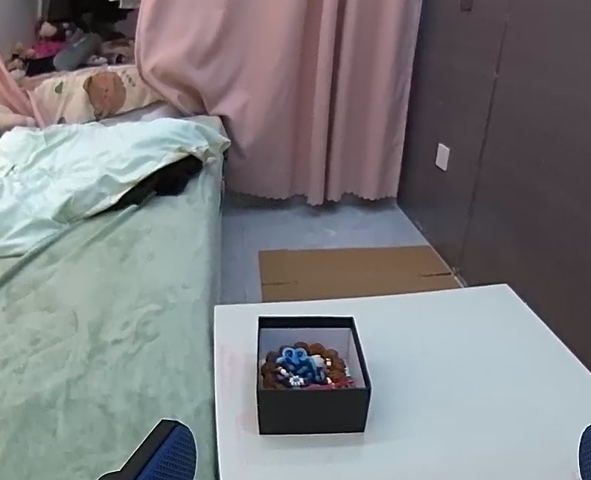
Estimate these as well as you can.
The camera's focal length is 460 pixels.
* **the surface at (557, 271) distance from viewpoint (m):** 1.02
* **the surface at (458, 113) depth (from camera) (m):** 1.55
* **range to the surface at (502, 406) (m):** 0.44
* **nearest pick (the surface at (574, 184), the surface at (343, 103)):** surface at (574, 184)
* **camera depth of the surface at (247, 40) (m):** 1.74
* **the surface at (502, 406) to the surface at (247, 40) dist (m):** 1.69
* **lens-to-surface at (181, 82) distance (m):** 1.73
* **the surface at (458, 113) to the surface at (343, 103) straight line (m):** 0.52
